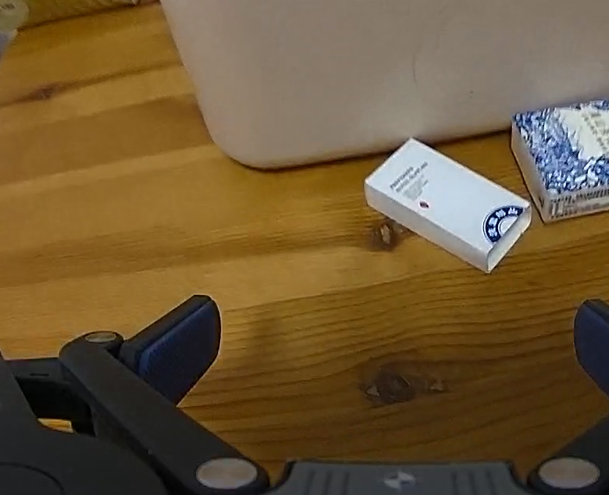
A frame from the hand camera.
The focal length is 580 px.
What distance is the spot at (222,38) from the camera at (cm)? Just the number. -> 19.7
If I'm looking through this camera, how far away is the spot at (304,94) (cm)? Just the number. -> 21.8
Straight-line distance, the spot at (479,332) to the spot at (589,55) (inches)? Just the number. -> 4.8
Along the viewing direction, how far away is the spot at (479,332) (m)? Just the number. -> 0.196
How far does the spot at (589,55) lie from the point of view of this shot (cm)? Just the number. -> 21.1
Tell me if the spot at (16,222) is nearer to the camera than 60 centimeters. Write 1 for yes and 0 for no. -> 1
